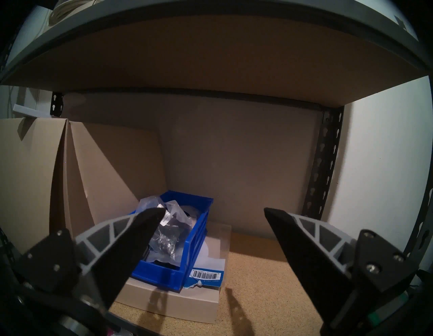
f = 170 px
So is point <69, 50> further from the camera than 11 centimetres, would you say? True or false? True
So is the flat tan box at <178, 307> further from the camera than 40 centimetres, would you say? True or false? False
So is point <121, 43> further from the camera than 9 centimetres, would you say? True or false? True
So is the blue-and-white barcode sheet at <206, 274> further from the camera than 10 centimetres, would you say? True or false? True
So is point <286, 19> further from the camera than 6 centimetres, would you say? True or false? True
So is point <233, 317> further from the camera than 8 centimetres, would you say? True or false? True
